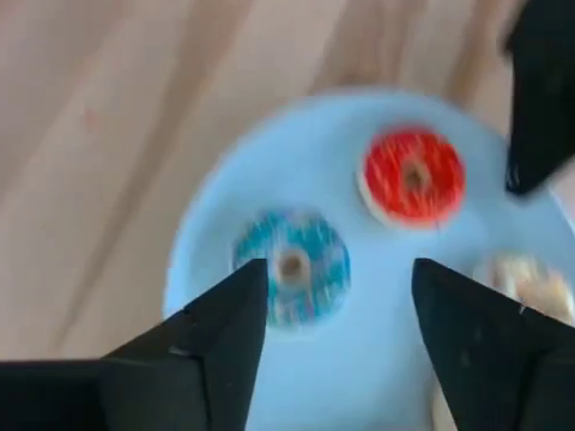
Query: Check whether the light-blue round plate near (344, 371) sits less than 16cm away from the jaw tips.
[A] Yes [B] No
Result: [A]
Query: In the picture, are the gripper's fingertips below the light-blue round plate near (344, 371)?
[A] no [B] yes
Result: [A]
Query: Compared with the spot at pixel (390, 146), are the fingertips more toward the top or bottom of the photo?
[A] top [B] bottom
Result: [B]
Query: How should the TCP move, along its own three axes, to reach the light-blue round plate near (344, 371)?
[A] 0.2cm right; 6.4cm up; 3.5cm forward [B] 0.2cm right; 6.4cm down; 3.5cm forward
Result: [B]
